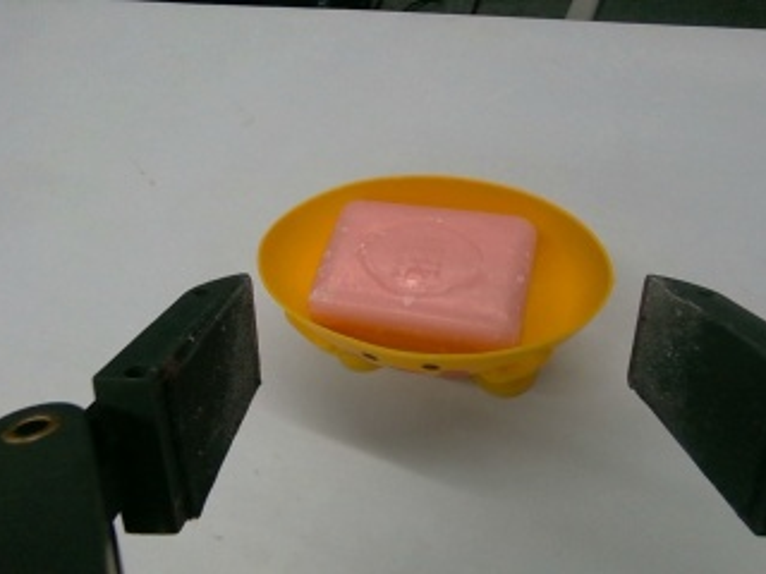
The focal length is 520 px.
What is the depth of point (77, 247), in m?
0.300
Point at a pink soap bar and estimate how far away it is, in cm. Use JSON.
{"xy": [422, 283], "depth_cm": 17.9}
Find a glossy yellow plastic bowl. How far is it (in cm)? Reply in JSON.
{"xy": [573, 269], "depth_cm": 18.5}
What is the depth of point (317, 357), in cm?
23.4
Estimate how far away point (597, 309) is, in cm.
16.2
